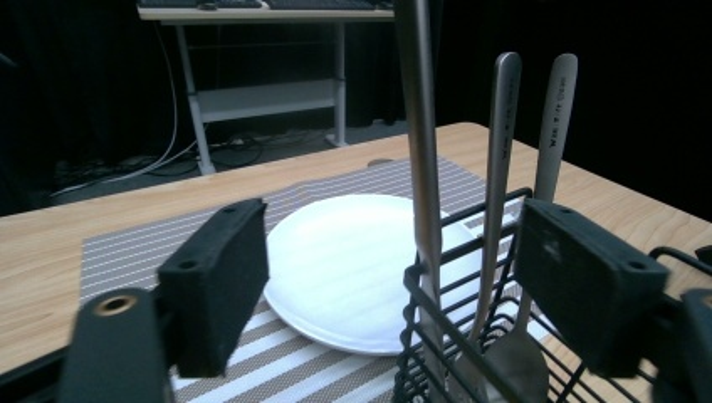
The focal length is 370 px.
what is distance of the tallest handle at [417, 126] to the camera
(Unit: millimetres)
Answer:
113
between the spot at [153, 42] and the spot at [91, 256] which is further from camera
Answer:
spot at [153, 42]
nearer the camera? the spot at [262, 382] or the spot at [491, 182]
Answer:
spot at [491, 182]
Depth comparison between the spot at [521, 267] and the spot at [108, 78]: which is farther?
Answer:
spot at [108, 78]
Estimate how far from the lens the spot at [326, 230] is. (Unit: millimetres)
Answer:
367
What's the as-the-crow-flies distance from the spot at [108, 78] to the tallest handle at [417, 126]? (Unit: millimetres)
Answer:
1950
